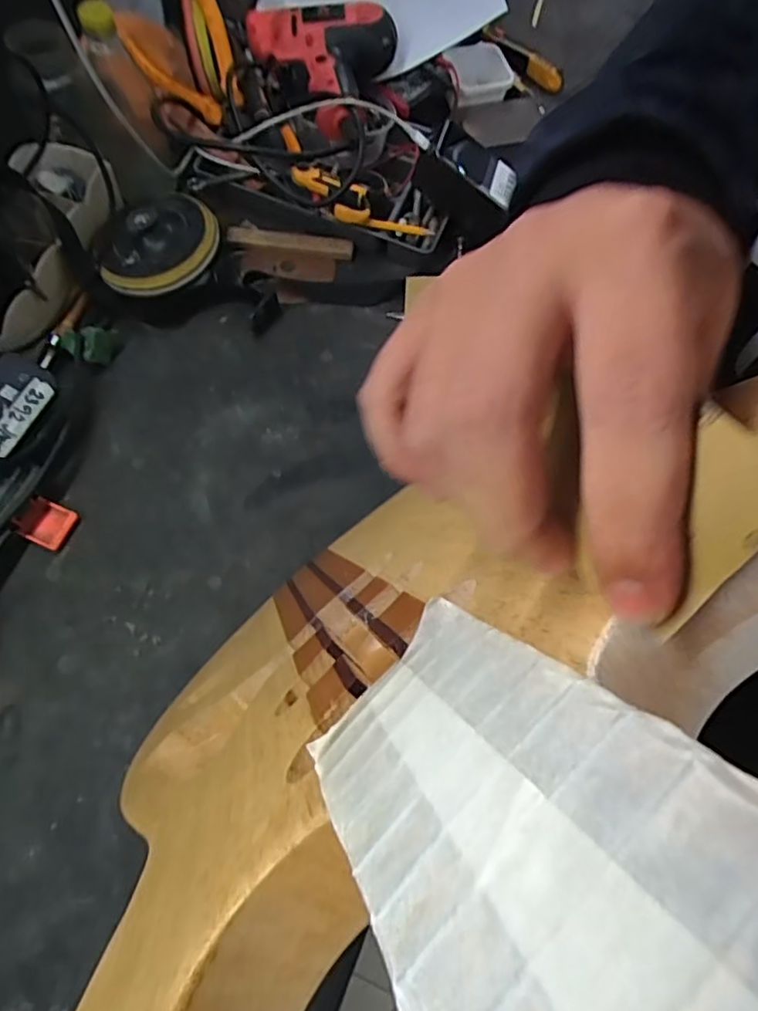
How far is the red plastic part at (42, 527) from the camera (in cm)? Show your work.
Edges: (21, 511), (71, 535)
Real size ≈ 4.6 cm
Size in pixels = √((71 − 21)² + (535 − 511)²) = 55 px
Focal length ≈ 610 px
Distance = focal length × real size ÷ size in pixels = 610 × 4.6 ÷ 55 = 51.0 cm
